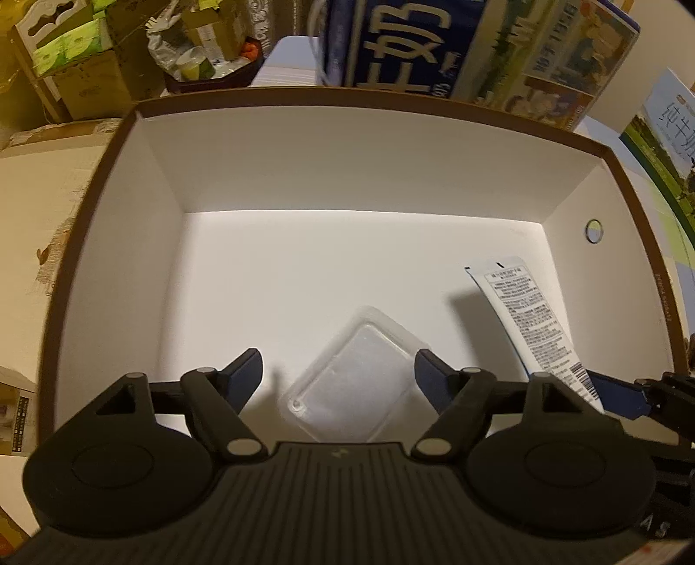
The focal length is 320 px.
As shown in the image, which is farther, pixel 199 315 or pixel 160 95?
pixel 160 95

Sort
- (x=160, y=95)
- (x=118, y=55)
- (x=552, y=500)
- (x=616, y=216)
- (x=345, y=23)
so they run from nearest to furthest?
(x=552, y=500), (x=345, y=23), (x=616, y=216), (x=118, y=55), (x=160, y=95)

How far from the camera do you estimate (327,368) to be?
0.685 feet

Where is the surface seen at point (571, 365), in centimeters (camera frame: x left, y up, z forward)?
(-12.6, -4.9, 13.9)

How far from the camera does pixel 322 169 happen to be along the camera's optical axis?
0.698 ft

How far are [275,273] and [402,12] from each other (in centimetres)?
20.3

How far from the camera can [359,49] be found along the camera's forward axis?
175mm

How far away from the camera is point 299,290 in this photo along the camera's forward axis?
231 millimetres

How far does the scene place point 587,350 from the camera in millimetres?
211

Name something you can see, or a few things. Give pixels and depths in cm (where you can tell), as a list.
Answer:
- white box (348, 174): 21.9 cm
- clear plastic case (352, 383)

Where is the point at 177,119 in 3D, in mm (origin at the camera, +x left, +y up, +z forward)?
(96, 92, 158)

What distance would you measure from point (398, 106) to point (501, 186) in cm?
11.8

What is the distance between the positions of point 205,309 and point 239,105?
0.460 feet

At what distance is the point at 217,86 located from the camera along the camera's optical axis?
28.30 inches

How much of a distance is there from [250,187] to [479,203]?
7.25 inches

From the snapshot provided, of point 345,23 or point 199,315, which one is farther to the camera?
point 199,315

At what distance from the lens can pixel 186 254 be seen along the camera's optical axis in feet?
0.762

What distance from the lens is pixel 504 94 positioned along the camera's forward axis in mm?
224
